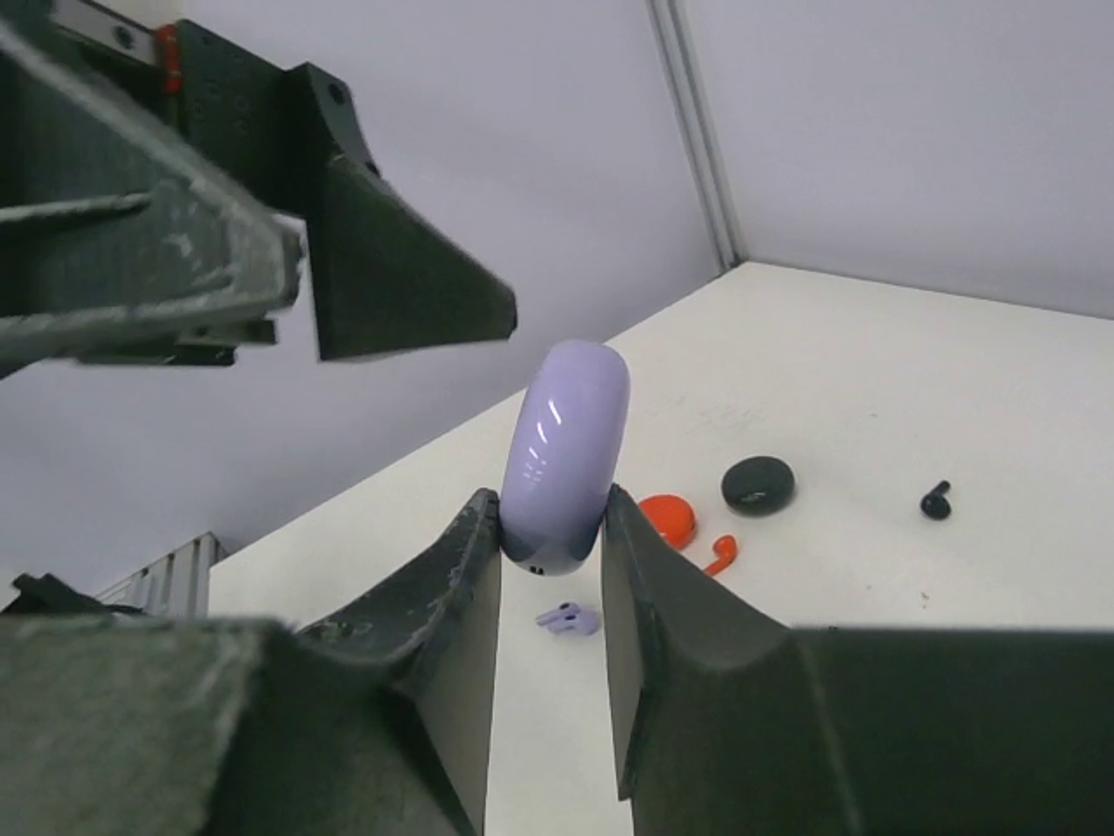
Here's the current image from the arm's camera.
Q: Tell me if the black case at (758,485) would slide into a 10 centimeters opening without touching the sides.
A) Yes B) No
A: A
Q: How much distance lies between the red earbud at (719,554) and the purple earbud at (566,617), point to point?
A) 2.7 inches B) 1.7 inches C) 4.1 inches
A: C
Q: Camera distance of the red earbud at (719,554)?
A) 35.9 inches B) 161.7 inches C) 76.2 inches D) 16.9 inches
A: D
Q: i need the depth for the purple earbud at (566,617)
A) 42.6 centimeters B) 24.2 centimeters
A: A
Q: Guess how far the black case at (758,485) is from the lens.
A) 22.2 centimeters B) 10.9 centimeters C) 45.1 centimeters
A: C
